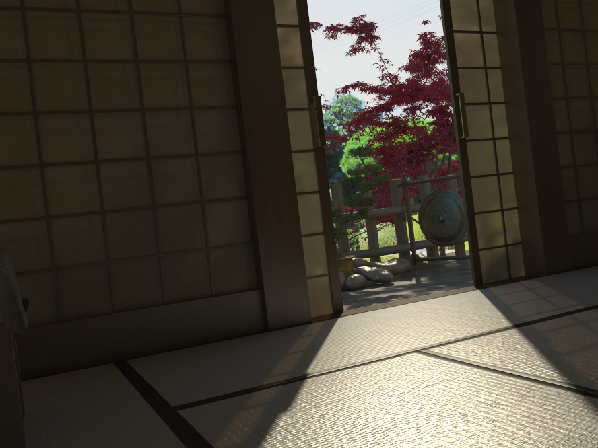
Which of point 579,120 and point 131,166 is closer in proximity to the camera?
point 131,166

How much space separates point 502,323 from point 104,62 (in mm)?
2276

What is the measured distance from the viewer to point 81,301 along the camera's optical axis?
2877 millimetres

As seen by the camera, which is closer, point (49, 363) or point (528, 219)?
point (49, 363)

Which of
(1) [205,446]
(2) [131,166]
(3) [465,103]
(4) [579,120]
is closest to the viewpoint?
(1) [205,446]

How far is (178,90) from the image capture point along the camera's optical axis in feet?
10.3

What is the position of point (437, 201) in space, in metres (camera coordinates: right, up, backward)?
(1.43, 0.23, -6.19)

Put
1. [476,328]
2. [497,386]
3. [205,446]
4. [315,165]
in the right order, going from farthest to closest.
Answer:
[315,165], [476,328], [497,386], [205,446]

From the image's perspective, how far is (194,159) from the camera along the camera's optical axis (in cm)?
315

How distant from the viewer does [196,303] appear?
3.07 m

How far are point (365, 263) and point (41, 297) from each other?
12.4 ft

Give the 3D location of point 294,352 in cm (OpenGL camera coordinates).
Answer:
(-2, -56, -257)

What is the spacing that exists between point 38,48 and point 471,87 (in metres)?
2.75

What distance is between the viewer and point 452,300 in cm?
347

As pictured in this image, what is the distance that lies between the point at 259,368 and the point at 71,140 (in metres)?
1.46

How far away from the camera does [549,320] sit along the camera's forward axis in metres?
2.63

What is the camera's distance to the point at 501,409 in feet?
5.24

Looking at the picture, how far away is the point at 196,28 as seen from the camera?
10.5 feet

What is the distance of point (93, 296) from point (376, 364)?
1.47m

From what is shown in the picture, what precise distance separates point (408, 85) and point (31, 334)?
627 centimetres

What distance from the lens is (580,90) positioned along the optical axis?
4422mm

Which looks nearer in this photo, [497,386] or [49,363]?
[497,386]

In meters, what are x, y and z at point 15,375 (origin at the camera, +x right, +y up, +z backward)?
(-0.79, -0.42, -1.66)
